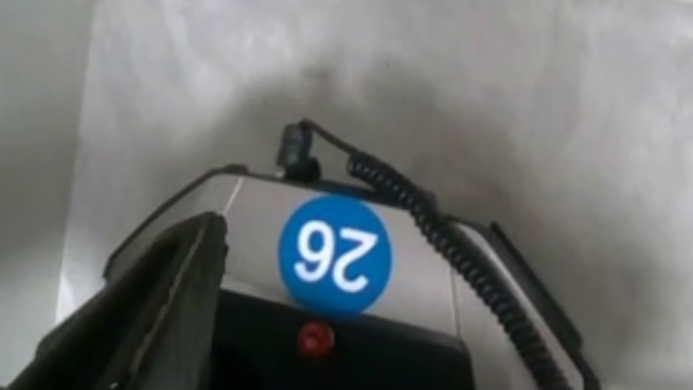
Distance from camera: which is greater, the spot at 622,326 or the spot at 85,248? Seen from the camera, of the spot at 622,326 and the spot at 85,248 the further one is the spot at 85,248.
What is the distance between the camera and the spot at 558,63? The depth of the spot at 558,63 is 79.6 cm.
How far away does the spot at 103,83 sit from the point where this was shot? The range from the camera to the spot at 103,83 is 102.2 cm.
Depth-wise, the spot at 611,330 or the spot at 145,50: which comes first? Of the spot at 611,330 and the spot at 145,50, nearest the camera position is the spot at 611,330.
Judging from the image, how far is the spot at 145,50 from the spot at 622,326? The distance from the spot at 145,50 to the spot at 622,326 is 68.0 cm.
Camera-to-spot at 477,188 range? Relative to the camera, the spot at 477,188 sits at a depth of 83.5 cm.
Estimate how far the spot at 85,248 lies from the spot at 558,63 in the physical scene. Between the spot at 558,63 and the spot at 85,248, the distance is 67.7 cm.
